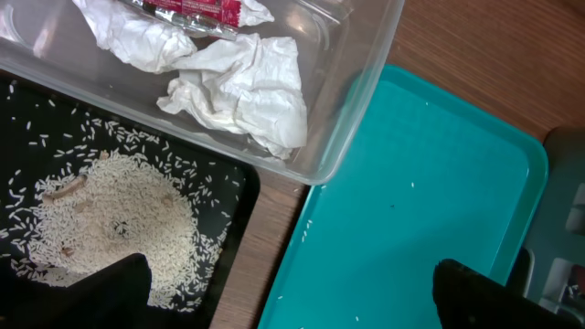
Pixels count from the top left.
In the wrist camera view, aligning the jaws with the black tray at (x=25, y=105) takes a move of 23.9cm left and 0.5cm up.
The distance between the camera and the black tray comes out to 26.2cm.
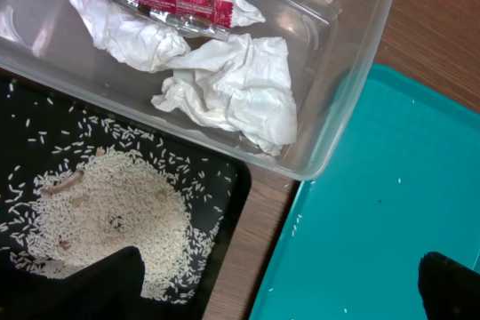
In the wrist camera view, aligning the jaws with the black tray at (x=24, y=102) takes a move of 23.8cm left and 0.5cm up.
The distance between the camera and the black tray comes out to 26.4cm.
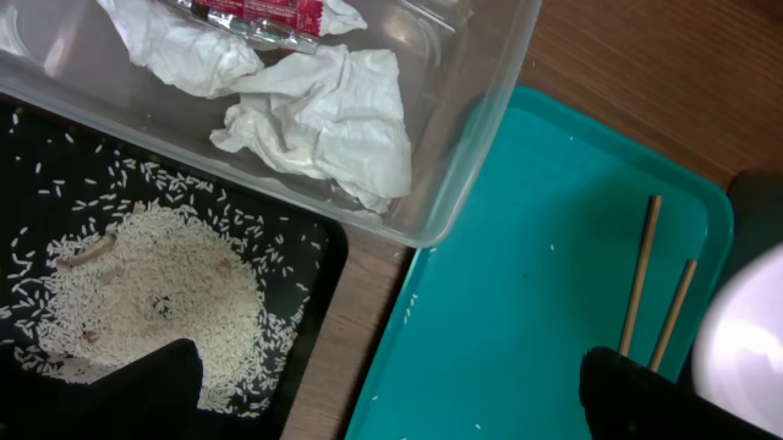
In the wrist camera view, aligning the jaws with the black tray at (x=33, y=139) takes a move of 23.9cm left and 0.6cm up.
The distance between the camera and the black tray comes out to 26.2cm.
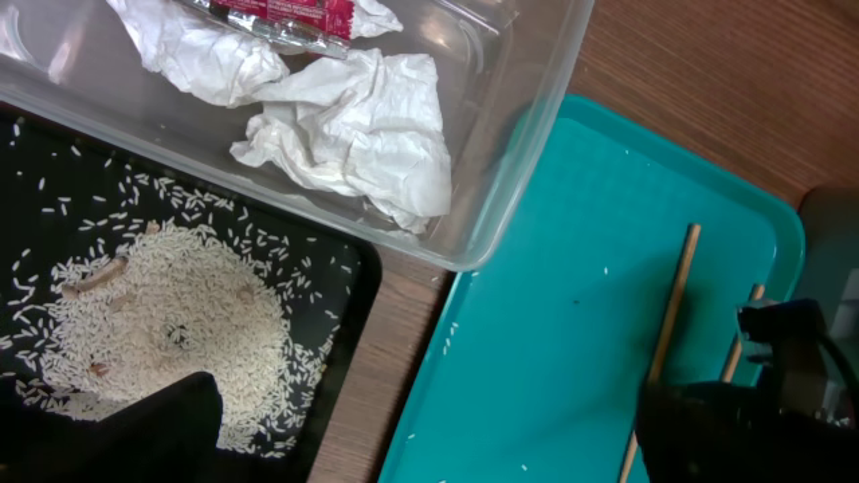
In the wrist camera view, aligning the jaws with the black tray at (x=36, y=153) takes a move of 23.9cm left and 0.6cm up.
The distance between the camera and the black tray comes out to 26.2cm.
